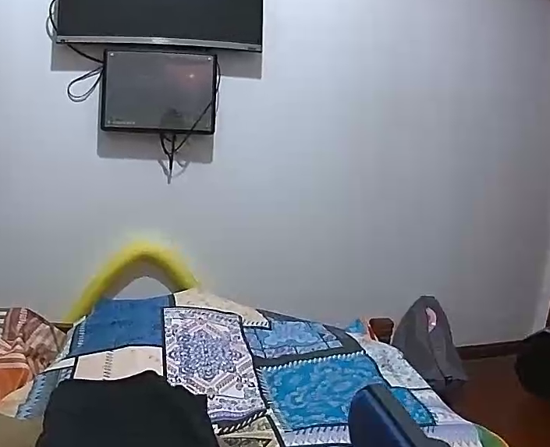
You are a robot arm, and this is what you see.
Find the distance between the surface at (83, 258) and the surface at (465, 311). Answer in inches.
69.4 inches
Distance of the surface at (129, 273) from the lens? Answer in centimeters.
167.3 centimeters
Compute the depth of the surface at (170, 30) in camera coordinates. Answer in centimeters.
151.3 centimeters
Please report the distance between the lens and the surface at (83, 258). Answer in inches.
64.2 inches
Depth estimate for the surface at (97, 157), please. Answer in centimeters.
158.9 centimeters
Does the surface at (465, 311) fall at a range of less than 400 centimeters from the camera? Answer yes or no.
yes
